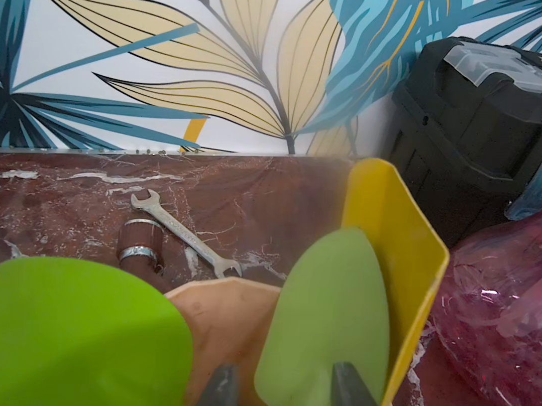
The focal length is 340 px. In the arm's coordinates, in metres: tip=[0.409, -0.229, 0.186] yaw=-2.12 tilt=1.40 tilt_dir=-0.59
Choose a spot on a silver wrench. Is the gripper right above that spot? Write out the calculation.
Silver wrench: at (185, 233)
Where the gripper would land: below the image
Error right in the image ≈ -0.064 m
Error up in the image ≈ 0.200 m
Image right, in the arm's axes = (cos(yaw), sin(yaw)) = (cos(-2.12), sin(-2.12)) = (-0.522, -0.853)
Image up, in the arm's axes = (-sin(yaw), cos(yaw)) = (0.853, -0.522)
Move = error right × image right + error up × image up = -0.064 × (-0.522, -0.853) + 0.200 × (0.853, -0.522) = (0.204, -0.050) m
New position = tip + move = (0.409, -0.229) + (0.204, -0.050) = (0.613, -0.279) m
Distance to move = √(0.204² + (-0.050)²) = 0.210 m
Lined up (within 0.02 m)? 0.210 ≥ 0.02, so no
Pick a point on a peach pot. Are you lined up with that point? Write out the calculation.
Peach pot: at (218, 318)
Where the gripper would land: below the image
Error right in the image ≈ -0.019 m
Error up in the image ≈ 0.060 m
Image right, in the arm's axes = (cos(yaw), sin(yaw)) = (cos(-2.12), sin(-2.12)) = (-0.522, -0.853)
Image up, in the arm's axes = (-sin(yaw), cos(yaw)) = (0.853, -0.522)
Move = error right × image right + error up × image up = -0.019 × (-0.522, -0.853) + 0.060 × (0.853, -0.522) = (0.061, -0.015) m
New position = tip + move = (0.409, -0.229) + (0.061, -0.015) = (0.470, -0.244) m
Distance to move = √(0.061² + (-0.015)²) = 0.063 m
Lined up (within 0.02 m)? 0.063 ≥ 0.02, so no
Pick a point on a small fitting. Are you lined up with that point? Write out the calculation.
Small fitting: at (140, 241)
Where the gripper would land: below the image
Error right in the image ≈ -0.093 m
Error up in the image ≈ 0.160 m
Image right, in the arm's axes = (cos(yaw), sin(yaw)) = (cos(-2.12), sin(-2.12)) = (-0.522, -0.853)
Image up, in the arm's axes = (-sin(yaw), cos(yaw)) = (0.853, -0.522)
Move = error right × image right + error up × image up = -0.093 × (-0.522, -0.853) + 0.160 × (0.853, -0.522) = (0.185, -0.004) m
New position = tip + move = (0.409, -0.229) + (0.185, -0.004) = (0.594, -0.233) m
Distance to move = √(0.185² + (-0.004)²) = 0.185 m
Lined up (within 0.02 m)? 0.185 ≥ 0.02, so no
